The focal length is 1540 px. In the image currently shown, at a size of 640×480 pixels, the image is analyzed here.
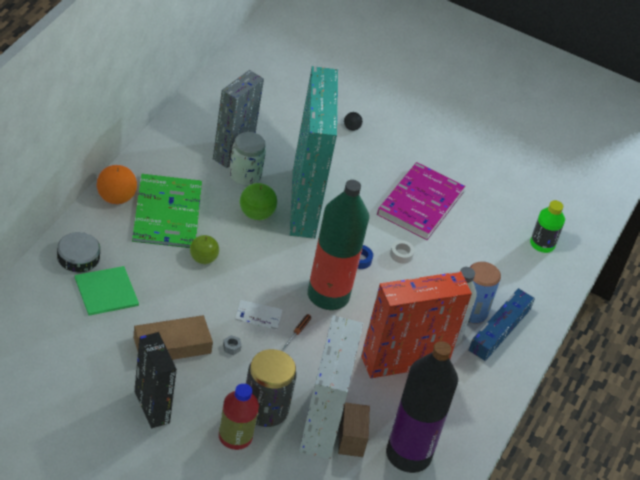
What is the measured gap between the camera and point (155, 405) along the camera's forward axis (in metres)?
2.771

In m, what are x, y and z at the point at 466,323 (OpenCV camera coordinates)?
(0.288, 0.164, 3.030)

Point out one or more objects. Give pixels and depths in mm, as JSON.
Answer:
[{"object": "box", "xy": [237, 113], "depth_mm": 3211}, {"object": "book", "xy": [167, 211], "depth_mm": 3186}]

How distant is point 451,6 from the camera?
3.824 m

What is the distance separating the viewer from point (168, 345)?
9.556 ft

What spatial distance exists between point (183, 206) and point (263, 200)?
17.1 cm

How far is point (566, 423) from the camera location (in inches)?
153.38

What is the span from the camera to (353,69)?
3.603 metres

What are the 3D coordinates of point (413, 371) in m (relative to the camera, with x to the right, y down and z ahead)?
(0.163, 0.230, 2.687)

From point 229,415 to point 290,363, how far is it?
14.9 centimetres

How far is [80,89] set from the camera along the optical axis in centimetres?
296.6

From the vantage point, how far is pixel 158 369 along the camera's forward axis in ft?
8.892

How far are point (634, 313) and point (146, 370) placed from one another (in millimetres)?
1847

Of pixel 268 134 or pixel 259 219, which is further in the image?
pixel 268 134

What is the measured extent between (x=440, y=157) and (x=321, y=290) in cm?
55.2

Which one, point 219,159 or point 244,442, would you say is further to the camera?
point 219,159

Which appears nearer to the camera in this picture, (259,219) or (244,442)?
(244,442)

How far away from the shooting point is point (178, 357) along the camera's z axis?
293.6cm
